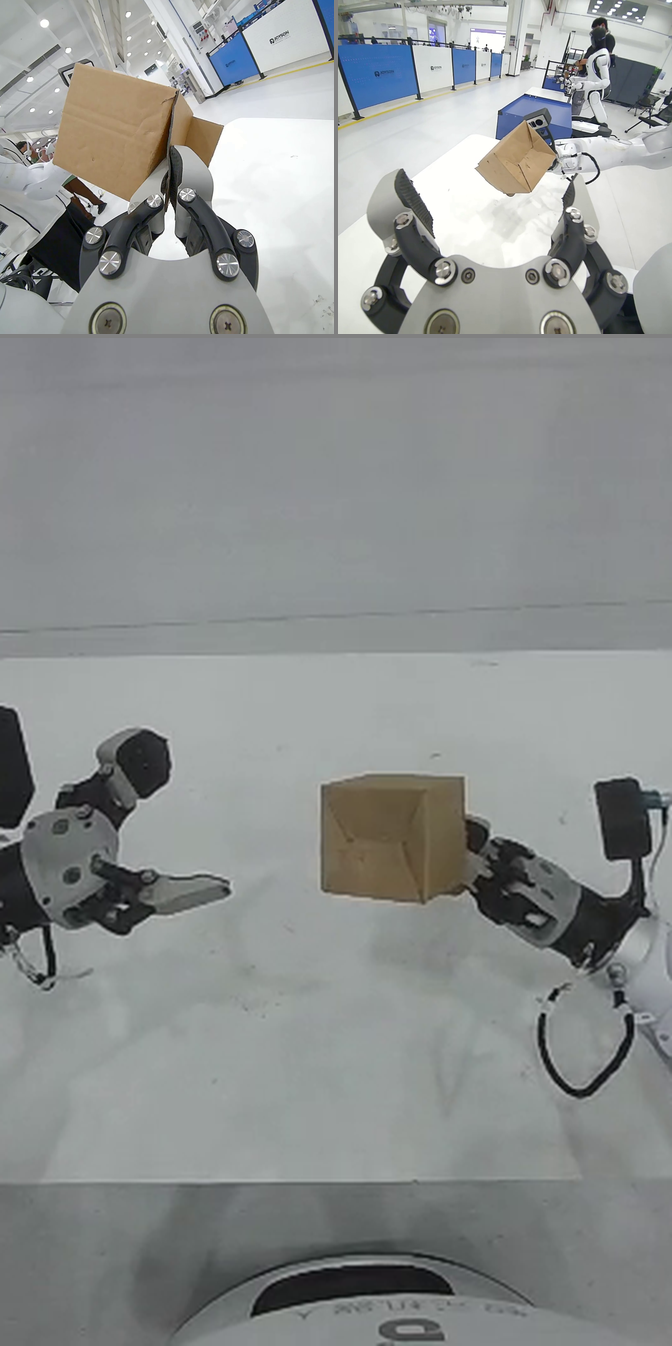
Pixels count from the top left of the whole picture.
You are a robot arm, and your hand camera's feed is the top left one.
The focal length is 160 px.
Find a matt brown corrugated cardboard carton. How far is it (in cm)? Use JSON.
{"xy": [113, 131], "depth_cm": 11.6}
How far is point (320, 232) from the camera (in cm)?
19.8
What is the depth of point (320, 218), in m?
0.21
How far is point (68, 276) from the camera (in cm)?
82.1
